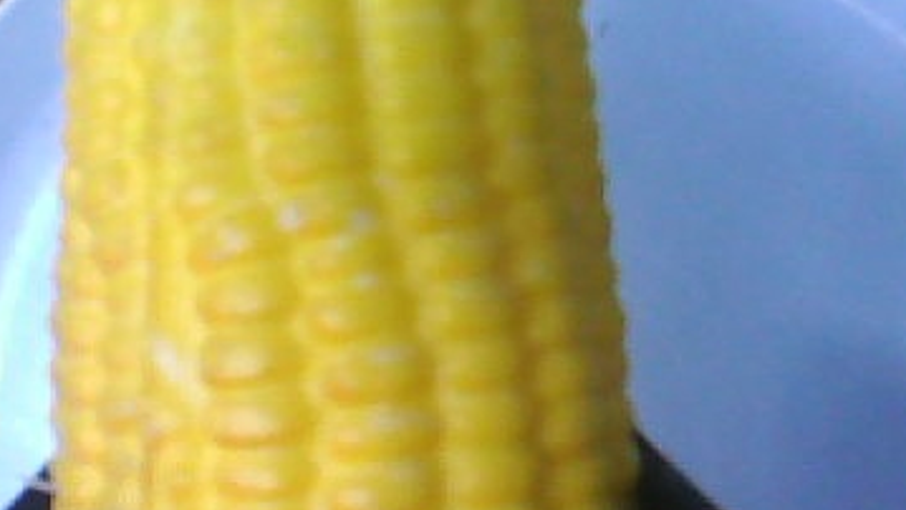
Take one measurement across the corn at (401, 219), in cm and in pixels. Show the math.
Actual span: about 4.0 cm
Edge pixels: (66, 219), (606, 219)
Span in pixels = 606 - 66 = 540 px
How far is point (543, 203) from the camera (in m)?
0.09
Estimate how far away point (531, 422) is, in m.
0.08
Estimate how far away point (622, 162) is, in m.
0.17
